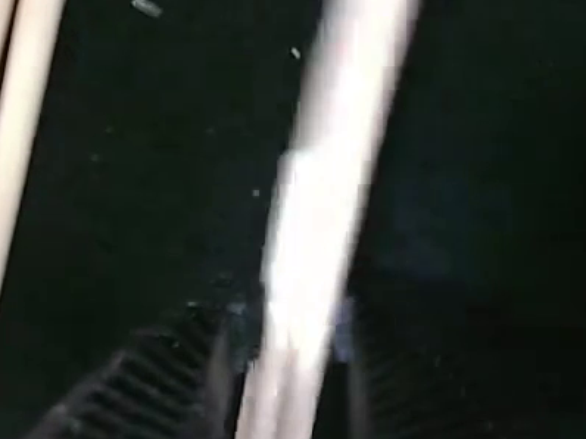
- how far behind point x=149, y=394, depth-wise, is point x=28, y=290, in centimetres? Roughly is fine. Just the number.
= 2
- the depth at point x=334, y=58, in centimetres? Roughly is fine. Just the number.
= 10
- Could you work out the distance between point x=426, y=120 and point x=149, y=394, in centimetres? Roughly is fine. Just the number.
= 6
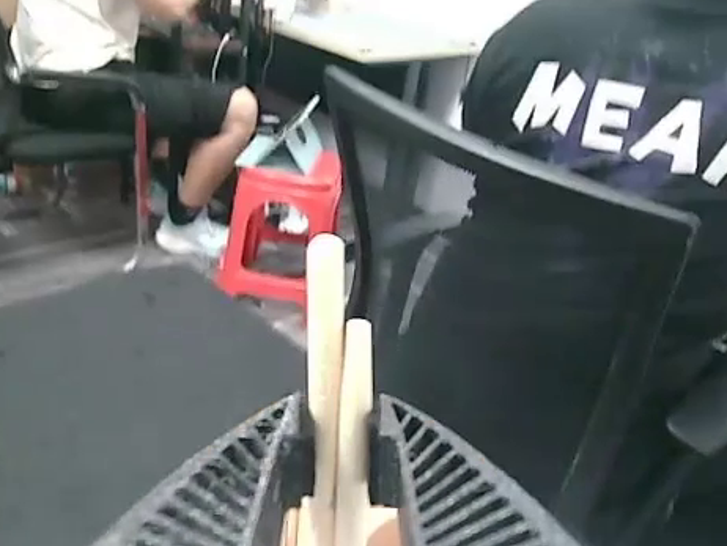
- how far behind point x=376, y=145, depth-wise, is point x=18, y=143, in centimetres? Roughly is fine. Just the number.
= 89
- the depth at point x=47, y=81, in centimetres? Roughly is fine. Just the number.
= 155
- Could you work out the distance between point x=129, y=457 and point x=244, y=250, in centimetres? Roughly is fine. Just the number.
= 122
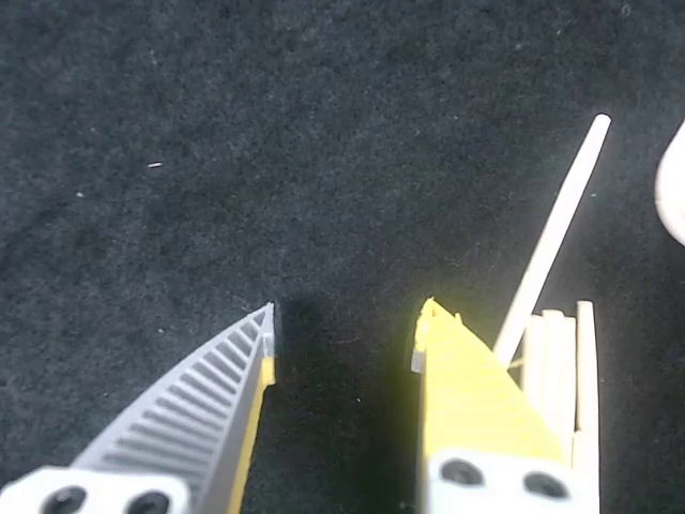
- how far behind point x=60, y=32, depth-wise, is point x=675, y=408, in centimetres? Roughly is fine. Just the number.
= 2
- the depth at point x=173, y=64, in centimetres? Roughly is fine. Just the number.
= 13
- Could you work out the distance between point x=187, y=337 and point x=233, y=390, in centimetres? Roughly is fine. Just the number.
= 5
